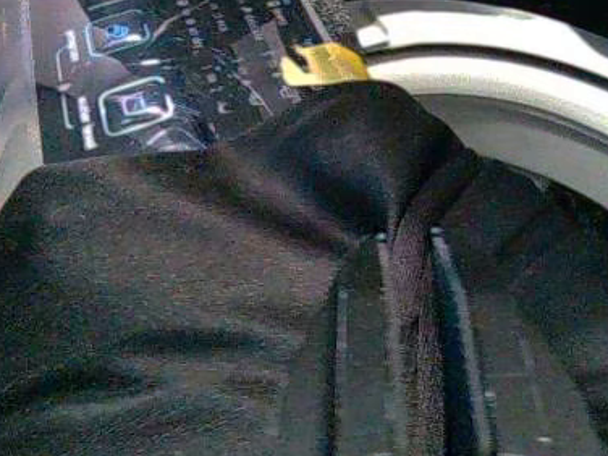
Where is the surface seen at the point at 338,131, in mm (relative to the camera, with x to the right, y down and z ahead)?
(7, -20, 135)

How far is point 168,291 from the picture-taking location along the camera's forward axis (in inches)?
4.67

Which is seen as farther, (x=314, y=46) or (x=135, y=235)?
(x=314, y=46)

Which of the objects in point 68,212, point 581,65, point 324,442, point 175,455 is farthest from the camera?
point 581,65

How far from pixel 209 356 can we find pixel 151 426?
0.047 ft

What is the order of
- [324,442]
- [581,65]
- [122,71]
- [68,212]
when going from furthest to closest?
[581,65]
[122,71]
[68,212]
[324,442]

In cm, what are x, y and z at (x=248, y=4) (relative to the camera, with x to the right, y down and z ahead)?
(-1.9, -7.6, 21.7)

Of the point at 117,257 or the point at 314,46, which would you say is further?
the point at 314,46

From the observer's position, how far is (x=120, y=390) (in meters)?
0.109

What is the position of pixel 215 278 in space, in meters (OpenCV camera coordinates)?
(-0.016, 0.009, 0.121)

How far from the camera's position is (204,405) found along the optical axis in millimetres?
107

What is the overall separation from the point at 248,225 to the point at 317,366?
0.052m

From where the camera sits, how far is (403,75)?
39.6cm

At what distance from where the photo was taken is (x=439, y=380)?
3.77 inches

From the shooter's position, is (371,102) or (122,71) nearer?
(371,102)

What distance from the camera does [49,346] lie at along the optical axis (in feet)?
0.382

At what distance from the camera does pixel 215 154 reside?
0.449 feet

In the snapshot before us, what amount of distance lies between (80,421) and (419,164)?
7.9 cm

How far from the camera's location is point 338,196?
0.430ft

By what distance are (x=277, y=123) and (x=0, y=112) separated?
0.364 feet

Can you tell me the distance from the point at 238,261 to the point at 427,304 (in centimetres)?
3.7

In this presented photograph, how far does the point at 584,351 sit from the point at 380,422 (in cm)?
6.4

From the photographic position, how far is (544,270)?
5.07 inches
